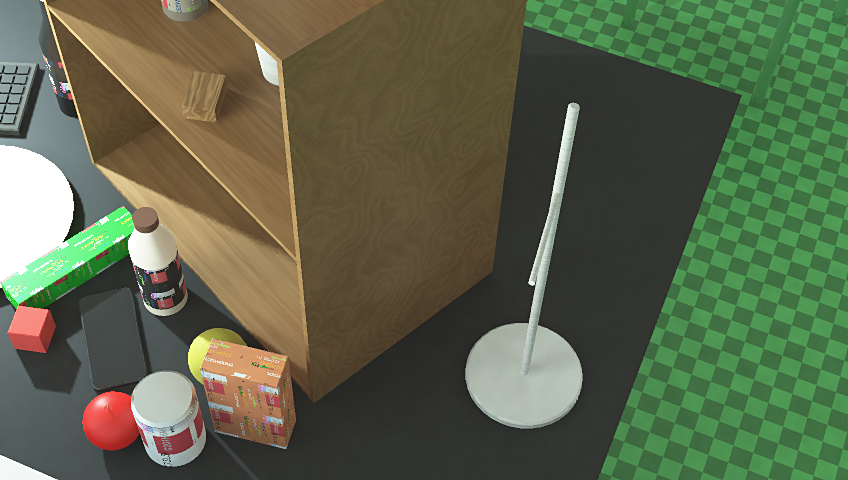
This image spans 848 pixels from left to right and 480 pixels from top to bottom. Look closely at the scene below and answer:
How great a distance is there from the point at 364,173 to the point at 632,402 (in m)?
1.391

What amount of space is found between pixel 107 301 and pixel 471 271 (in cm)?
47.2

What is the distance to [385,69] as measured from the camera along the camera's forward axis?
1180 mm

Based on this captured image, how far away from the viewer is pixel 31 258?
1659 mm

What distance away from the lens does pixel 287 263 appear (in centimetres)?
167.1

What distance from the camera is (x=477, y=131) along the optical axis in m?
1.390

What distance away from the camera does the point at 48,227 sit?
1690 mm

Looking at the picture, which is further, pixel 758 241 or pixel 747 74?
pixel 747 74

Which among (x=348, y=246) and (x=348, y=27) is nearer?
(x=348, y=27)

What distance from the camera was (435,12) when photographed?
3.857 ft

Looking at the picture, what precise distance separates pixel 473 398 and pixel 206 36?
0.546m

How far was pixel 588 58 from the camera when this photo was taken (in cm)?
191.1

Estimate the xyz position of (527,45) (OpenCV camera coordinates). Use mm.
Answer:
(158, -297, 1924)

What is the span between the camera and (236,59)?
1471 mm

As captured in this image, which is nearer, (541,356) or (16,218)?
(541,356)

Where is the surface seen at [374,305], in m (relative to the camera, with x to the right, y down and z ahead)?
(-0.059, 0.078, 1.497)

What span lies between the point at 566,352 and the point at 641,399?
3.227 ft
